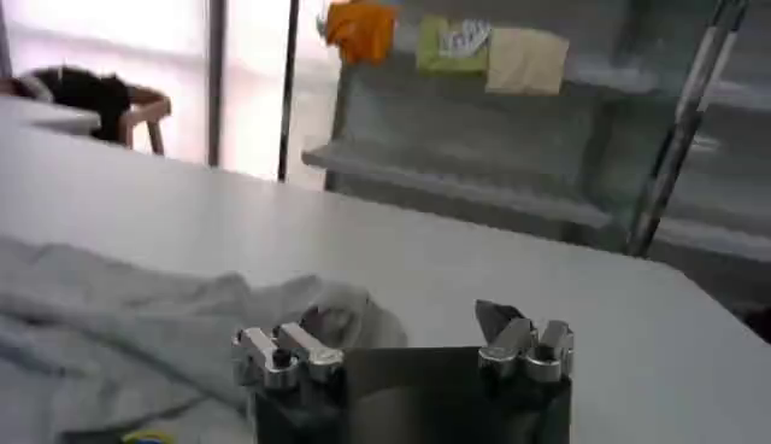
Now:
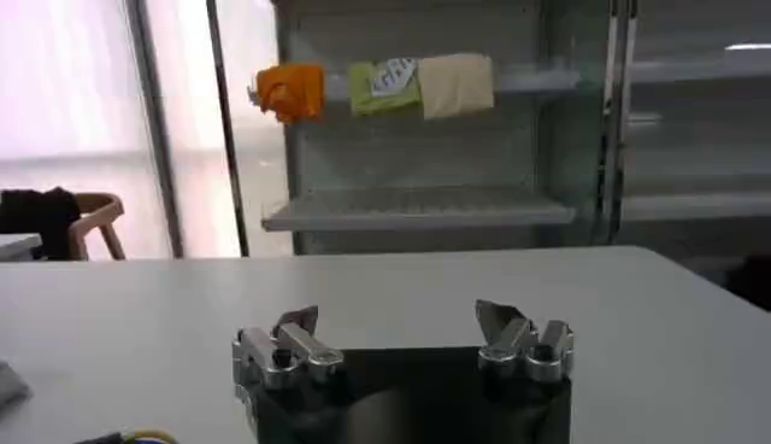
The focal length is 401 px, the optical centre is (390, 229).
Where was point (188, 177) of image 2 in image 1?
[236, 93]
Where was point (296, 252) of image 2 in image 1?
[327, 188]
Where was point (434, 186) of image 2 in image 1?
[475, 159]
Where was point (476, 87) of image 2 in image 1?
[546, 70]
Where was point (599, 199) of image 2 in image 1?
[637, 213]
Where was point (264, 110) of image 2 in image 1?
[328, 44]
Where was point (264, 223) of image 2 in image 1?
[304, 156]
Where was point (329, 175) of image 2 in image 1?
[375, 124]
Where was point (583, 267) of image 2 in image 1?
[609, 273]
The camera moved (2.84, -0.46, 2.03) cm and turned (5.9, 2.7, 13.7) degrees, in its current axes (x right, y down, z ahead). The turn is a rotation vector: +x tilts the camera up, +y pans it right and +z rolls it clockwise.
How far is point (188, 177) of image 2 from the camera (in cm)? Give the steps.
Same point in image 1: (236, 93)
Lens distortion: small
With the camera's turn undone = (236, 93) rotated by (-5.9, -2.7, -13.7) degrees = (195, 177)
Shift in x = 195 − 188 = 7 px, too small to triangulate
Depth by eye ≈ 184.5 cm
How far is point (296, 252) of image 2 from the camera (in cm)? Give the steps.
Same point in image 1: (327, 188)
Lens distortion: small
With the camera's turn undone = (327, 188) rotated by (-5.9, -2.7, -13.7) degrees = (305, 247)
Shift in x = 305 − 296 = 9 px, too small to triangulate
Depth by eye ≈ 157.4 cm
